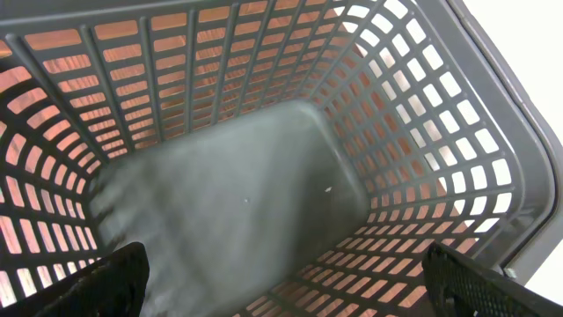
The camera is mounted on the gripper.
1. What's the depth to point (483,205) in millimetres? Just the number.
288
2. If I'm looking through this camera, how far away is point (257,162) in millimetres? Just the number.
421
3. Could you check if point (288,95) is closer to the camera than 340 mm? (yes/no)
no
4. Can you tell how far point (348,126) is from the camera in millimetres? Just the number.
438
